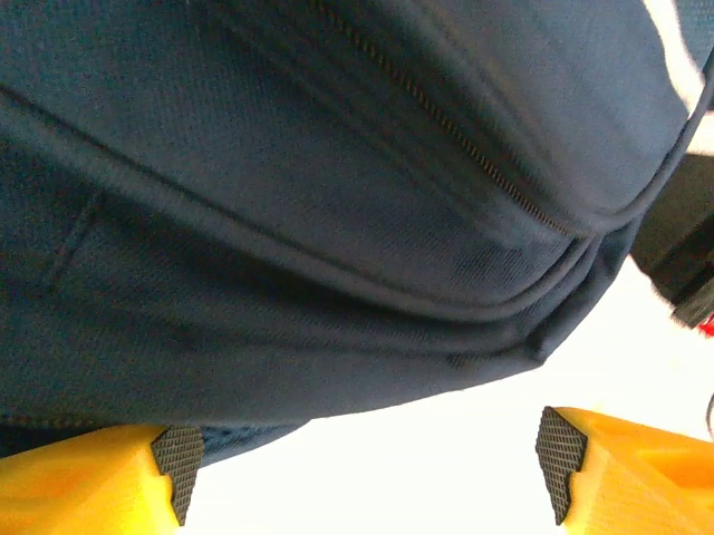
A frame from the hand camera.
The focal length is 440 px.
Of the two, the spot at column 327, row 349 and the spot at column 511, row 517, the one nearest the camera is the spot at column 327, row 349.
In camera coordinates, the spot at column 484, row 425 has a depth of 0.286 m.
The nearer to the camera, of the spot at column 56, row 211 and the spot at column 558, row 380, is the spot at column 56, row 211.
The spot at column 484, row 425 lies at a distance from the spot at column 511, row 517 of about 0.104 m.
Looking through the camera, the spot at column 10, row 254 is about 0.068 m away.
